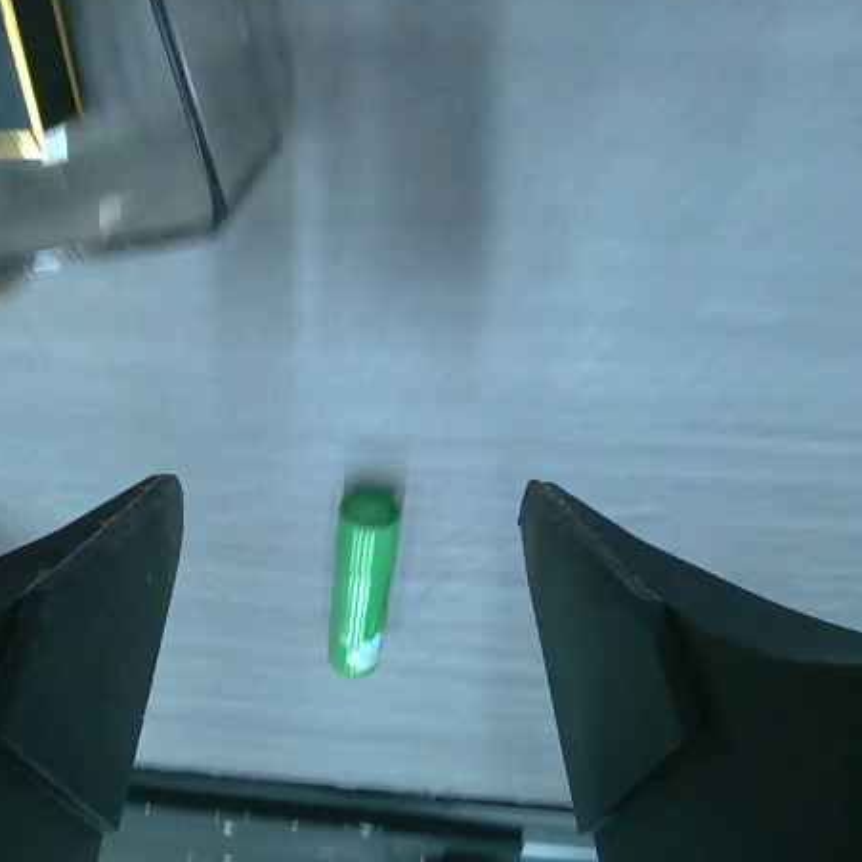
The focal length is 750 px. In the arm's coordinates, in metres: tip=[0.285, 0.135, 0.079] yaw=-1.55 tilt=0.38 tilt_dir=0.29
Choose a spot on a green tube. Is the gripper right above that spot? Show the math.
Green tube: at (369, 513)
Spot straight below the gripper: (377, 351)
Gap right in the picture ≈ -0.001 m
Gap up in the picture ≈ -0.047 m
Picture right, in the arm's axes = (cos(yaw), sin(yaw)) = (cos(-1.55), sin(-1.55)) = (0.021, -1.000)
Picture up, in the arm's axes = (-sin(yaw), cos(yaw)) = (1.000, 0.021)
Move = gap right × picture right + gap up × picture up = -0.001 × (0.021, -1.000) + (-0.047) × (1.000, 0.021) = (-0.047, 0.000) m
Goal = tip + move = (0.285, 0.135) + (-0.047, 0.000) = (0.238, 0.135) m
Length of the move = √((-0.047)² + 0.000²) = 0.047 m
Lined up (within 0.02 m)? 0.047 ≥ 0.02, so no
